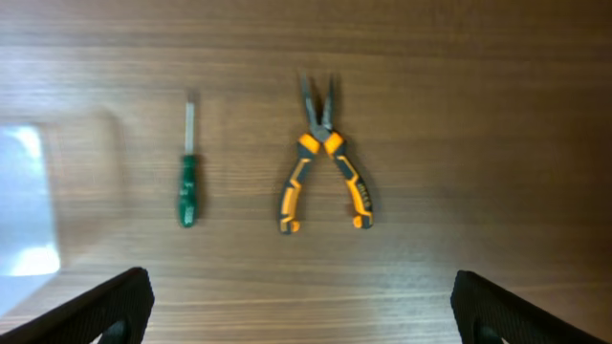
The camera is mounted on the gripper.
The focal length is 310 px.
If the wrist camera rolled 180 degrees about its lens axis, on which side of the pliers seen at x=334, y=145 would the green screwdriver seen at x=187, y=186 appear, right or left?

right

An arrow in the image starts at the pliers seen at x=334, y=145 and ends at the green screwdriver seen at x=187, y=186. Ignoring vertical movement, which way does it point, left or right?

left

